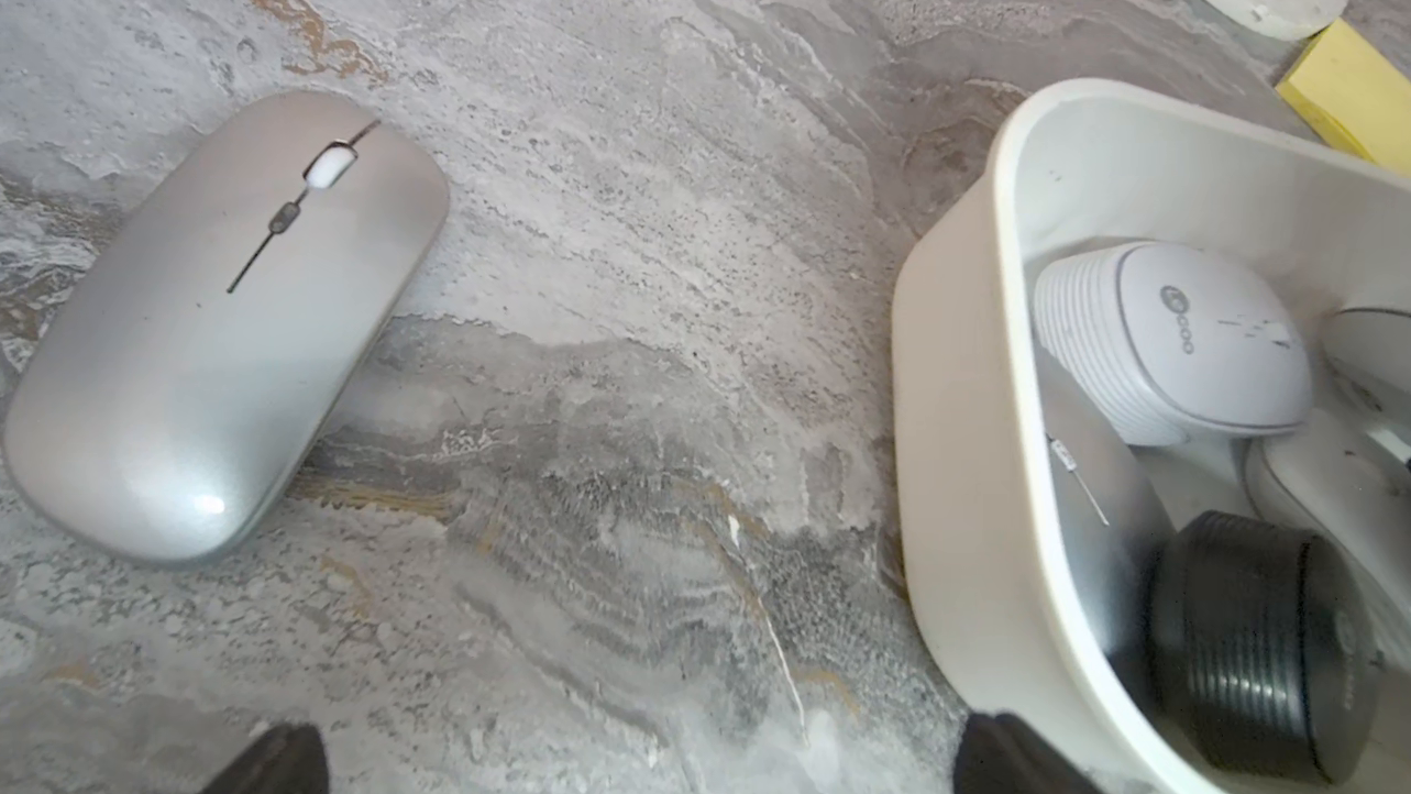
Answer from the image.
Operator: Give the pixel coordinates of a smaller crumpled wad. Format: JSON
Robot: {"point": null}
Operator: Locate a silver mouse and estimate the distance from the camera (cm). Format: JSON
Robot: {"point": [222, 322], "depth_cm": 15.2}
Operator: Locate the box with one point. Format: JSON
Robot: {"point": [952, 452]}
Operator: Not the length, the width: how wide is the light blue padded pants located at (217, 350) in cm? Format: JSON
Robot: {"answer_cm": null}
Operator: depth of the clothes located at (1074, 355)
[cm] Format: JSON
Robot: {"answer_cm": null}
